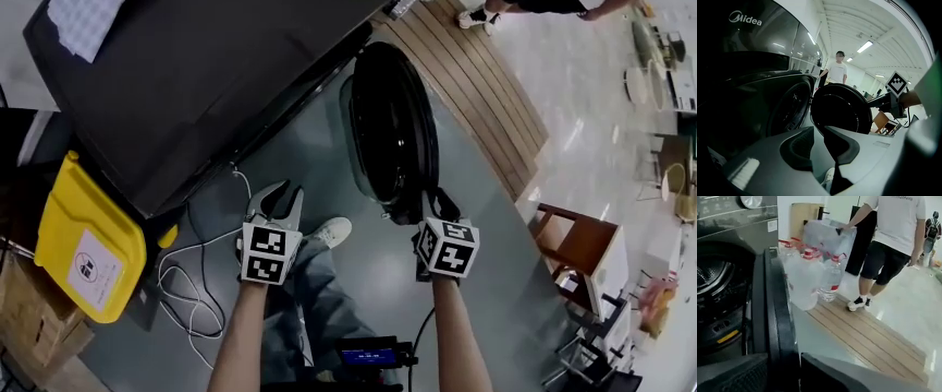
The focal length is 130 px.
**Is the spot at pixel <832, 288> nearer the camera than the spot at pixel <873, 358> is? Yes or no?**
no

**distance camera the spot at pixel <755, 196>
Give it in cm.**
23.6

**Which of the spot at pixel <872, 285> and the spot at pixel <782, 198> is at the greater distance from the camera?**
spot at pixel <872, 285>

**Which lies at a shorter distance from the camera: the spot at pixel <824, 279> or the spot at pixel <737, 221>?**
spot at pixel <737, 221>

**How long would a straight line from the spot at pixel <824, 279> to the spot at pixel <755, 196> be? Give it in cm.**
92.2

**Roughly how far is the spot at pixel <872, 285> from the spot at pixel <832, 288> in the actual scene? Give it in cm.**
44.0

